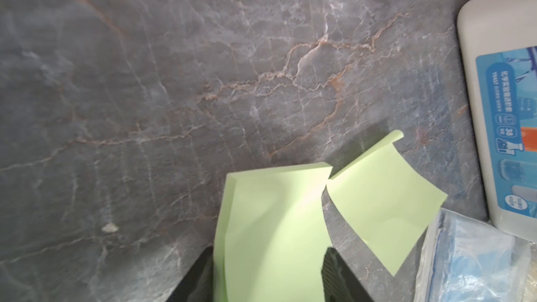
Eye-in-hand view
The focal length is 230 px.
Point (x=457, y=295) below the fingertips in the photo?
yes
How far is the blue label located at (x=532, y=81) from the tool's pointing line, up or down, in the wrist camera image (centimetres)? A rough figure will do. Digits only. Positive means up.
+3
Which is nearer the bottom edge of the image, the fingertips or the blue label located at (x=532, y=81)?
the fingertips
